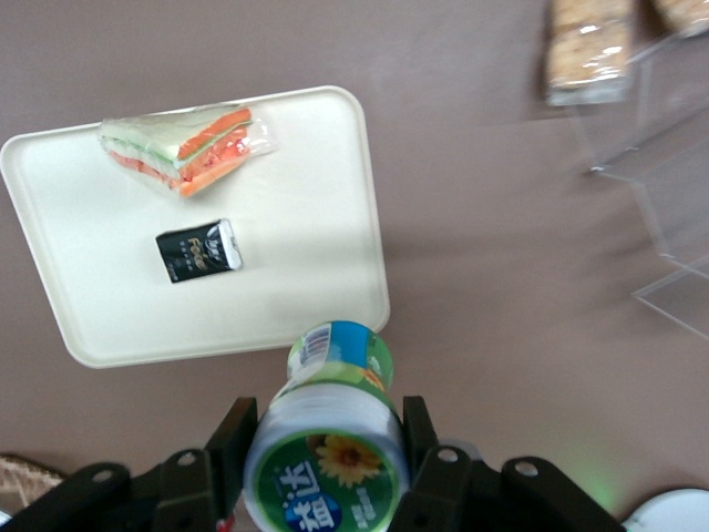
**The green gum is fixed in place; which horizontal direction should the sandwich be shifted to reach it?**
Right.

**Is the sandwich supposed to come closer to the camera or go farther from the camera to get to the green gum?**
Closer.

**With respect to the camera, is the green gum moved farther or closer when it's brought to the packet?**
Farther.

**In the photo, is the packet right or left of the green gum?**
Left.

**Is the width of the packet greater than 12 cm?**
No.

